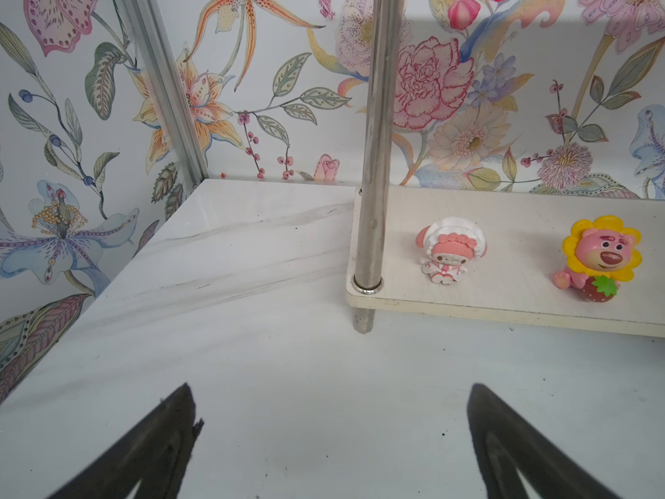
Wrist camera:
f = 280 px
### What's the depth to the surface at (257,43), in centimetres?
45.7 centimetres

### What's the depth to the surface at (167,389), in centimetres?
26.7 centimetres

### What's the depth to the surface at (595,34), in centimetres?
40.8 centimetres

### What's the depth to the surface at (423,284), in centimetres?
26.9 centimetres

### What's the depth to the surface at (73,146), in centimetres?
36.0 centimetres

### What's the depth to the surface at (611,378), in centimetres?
26.8 centimetres

